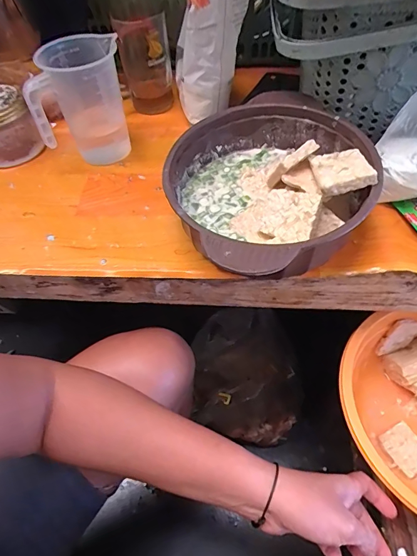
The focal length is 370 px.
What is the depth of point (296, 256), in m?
0.344
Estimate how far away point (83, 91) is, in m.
0.427
